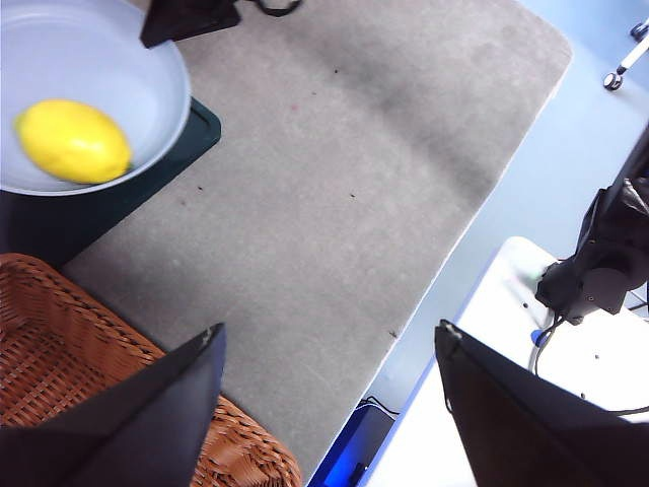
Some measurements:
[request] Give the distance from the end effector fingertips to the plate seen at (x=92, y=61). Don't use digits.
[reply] Three hundred ninety-nine millimetres
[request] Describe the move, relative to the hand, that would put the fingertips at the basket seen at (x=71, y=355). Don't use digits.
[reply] Left: two hundred thirteen millimetres, down: one hundred forty-six millimetres, forward: two hundred seven millimetres
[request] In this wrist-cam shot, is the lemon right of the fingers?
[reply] No
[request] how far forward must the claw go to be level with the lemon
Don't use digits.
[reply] Two hundred fifty-one millimetres
